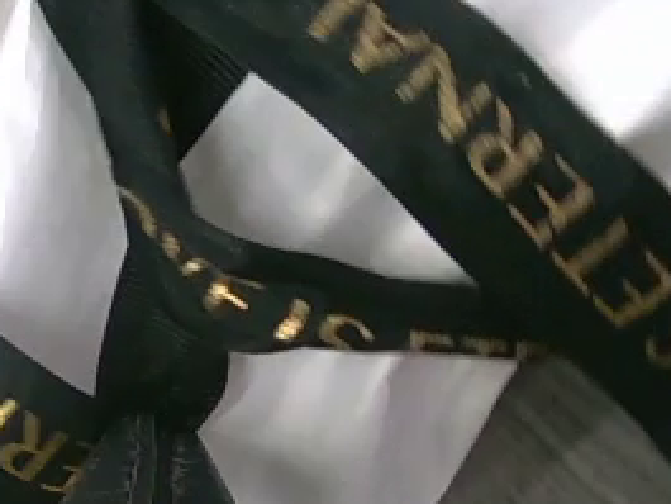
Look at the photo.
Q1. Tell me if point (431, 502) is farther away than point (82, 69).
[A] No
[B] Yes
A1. B

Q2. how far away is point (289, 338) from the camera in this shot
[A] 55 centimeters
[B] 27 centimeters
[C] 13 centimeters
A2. C

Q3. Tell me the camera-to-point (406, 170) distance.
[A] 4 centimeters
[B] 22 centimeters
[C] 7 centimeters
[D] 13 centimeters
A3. D

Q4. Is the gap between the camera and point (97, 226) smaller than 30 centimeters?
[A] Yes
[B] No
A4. A

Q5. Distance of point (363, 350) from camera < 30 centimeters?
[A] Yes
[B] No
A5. A

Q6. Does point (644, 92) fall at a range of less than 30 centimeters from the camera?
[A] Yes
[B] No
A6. A

